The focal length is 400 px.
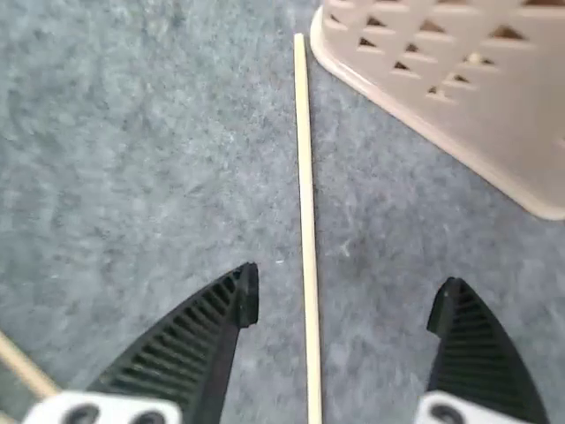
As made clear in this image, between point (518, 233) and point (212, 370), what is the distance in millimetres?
150

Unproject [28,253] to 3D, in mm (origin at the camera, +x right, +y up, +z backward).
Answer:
(-115, -18, -175)

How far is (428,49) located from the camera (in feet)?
0.41

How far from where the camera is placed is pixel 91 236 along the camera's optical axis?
0.17m

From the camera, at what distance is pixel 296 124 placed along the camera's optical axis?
0.18m

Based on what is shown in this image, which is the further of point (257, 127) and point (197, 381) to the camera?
point (257, 127)

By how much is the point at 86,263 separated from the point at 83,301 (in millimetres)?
16

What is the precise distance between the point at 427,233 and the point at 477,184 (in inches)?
1.23

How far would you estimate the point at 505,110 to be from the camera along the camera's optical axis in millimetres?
127

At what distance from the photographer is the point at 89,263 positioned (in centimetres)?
17.5

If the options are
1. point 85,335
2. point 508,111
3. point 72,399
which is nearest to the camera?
point 72,399

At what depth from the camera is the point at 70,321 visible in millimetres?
174

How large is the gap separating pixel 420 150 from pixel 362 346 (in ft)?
0.30

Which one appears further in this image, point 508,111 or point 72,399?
point 508,111

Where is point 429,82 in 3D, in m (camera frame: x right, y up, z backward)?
(0.049, 0.046, -0.141)

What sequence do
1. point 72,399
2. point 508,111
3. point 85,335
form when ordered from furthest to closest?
point 85,335, point 508,111, point 72,399

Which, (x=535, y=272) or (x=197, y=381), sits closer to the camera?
(x=197, y=381)

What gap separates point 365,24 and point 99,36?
0.396 ft

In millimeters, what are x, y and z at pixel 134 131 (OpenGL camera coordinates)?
(-70, 36, -178)

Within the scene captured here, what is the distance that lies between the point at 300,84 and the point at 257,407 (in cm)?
14.3

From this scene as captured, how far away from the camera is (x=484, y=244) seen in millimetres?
176

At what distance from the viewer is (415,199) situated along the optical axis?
0.18 meters

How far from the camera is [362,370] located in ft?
0.57
